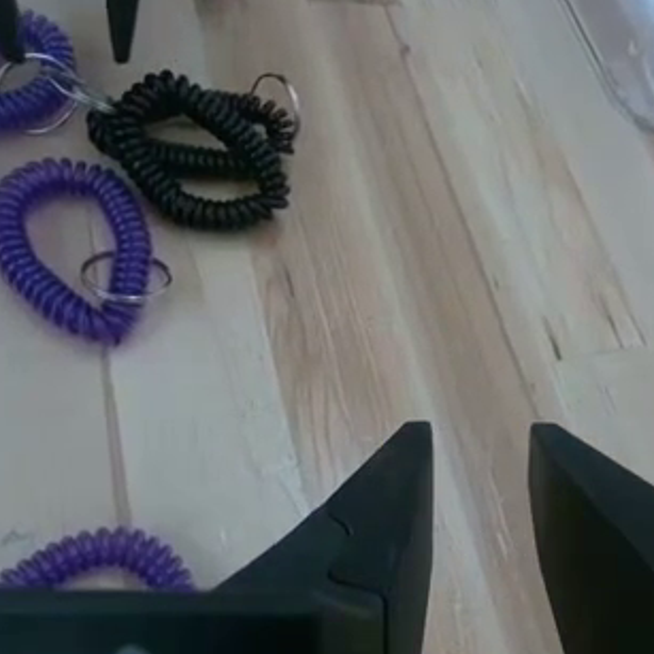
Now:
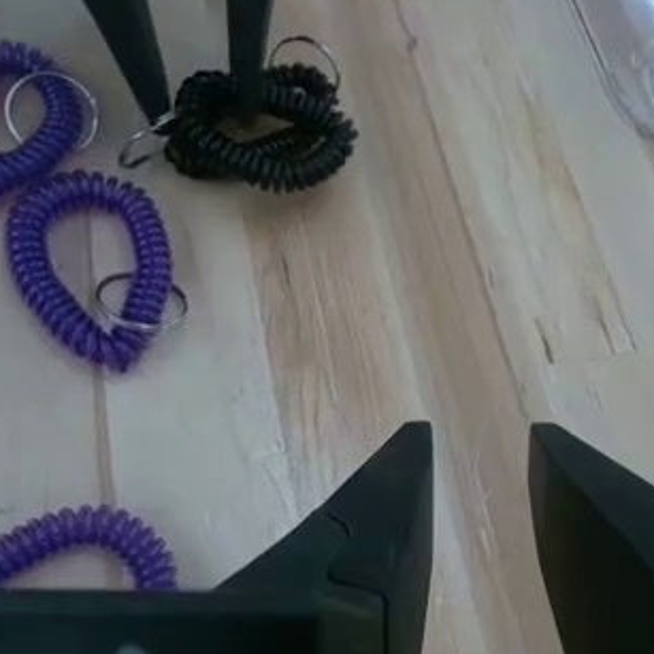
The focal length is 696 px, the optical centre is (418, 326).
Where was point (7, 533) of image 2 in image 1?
[27, 559]
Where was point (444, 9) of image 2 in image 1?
[435, 13]
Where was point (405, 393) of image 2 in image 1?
[414, 397]
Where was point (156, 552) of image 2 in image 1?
[173, 570]
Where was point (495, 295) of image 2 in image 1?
[500, 296]
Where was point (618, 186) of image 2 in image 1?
[619, 180]
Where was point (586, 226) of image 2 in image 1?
[589, 222]
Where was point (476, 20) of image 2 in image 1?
[468, 22]
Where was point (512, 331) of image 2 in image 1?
[519, 331]
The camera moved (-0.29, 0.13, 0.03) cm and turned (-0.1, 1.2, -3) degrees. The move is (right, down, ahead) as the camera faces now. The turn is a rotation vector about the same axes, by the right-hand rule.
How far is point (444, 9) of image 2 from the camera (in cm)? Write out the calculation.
In image 1: (435, 13)
Lens distortion: small
Corrected for the turn = (435, 13) rotated by (0.1, -1.2, 3) degrees = (437, 13)
Parallax in x = 437 − 444 = -7 px, too small to triangulate
Depth ≈ 28.8 cm
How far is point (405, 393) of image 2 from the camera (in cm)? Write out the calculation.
In image 1: (414, 397)
Lens distortion: small
Corrected for the turn = (414, 397) rotated by (0.1, -1.2, 3) degrees = (396, 395)
Parallax in x = 396 − 405 = -9 px, too small to triangulate
Depth ≈ 20.9 cm
